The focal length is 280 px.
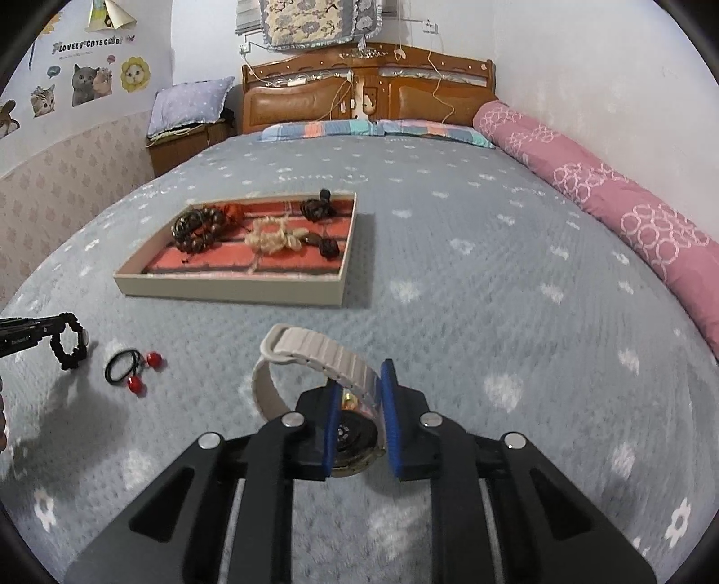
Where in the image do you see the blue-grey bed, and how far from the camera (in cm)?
(449, 279), 31.0 cm

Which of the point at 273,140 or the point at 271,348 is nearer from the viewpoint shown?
the point at 271,348

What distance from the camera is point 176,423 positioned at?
0.556 feet

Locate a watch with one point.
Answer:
[315,355]

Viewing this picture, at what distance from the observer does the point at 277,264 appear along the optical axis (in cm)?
33.2

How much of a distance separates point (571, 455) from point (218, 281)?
1.177 ft

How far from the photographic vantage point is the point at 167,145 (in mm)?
1398

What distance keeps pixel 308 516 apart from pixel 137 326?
27.7cm

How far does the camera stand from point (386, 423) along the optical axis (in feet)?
0.272

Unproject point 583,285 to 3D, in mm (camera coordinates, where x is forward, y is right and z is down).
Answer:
(298, 317, -14)

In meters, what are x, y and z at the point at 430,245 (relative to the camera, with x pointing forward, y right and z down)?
(0.369, 0.097, -0.068)

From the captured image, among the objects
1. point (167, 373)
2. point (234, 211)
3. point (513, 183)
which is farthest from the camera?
point (513, 183)

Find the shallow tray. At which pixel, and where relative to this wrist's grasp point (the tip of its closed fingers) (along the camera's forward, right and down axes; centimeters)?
[233, 288], offset (13.7, -13.2, -4.4)

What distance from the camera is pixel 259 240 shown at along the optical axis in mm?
333

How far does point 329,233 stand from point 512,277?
25.8 centimetres

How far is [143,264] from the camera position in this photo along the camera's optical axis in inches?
13.06

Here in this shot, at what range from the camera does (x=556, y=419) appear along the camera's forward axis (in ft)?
0.539

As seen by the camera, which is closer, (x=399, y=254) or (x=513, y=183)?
(x=399, y=254)

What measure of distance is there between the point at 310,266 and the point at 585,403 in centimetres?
33.0

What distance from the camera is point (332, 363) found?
0.101 meters
